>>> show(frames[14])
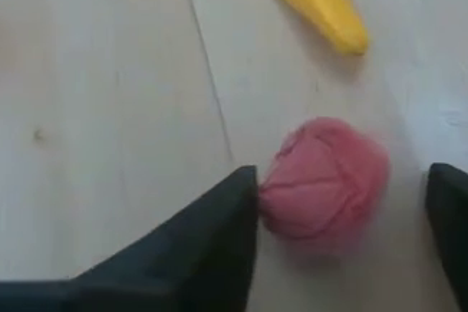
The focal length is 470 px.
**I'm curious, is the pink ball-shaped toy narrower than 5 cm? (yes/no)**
yes

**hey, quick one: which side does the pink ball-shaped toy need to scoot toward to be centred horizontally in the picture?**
left

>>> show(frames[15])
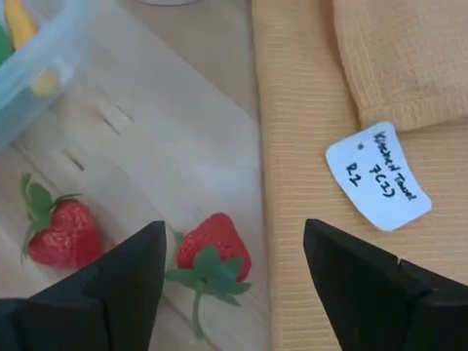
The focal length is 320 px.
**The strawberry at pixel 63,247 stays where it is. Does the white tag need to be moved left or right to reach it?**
left

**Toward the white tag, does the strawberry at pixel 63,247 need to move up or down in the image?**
up

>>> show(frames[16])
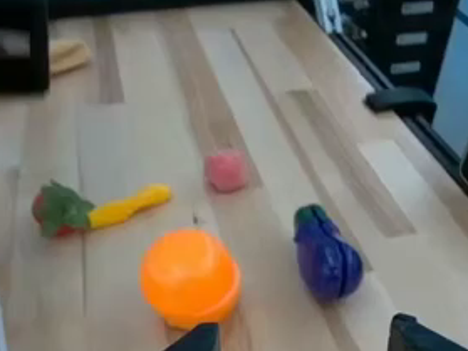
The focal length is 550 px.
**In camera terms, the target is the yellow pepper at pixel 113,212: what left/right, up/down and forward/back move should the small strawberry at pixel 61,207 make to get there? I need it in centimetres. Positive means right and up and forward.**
+2.8, -0.2, +2.0

